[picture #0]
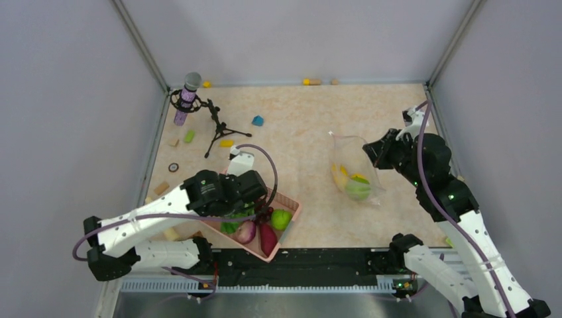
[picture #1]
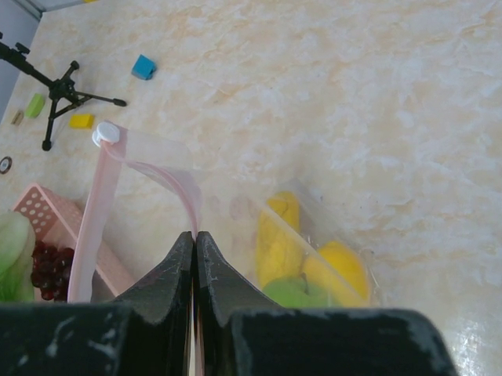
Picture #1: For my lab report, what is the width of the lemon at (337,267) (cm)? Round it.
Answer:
6 cm.
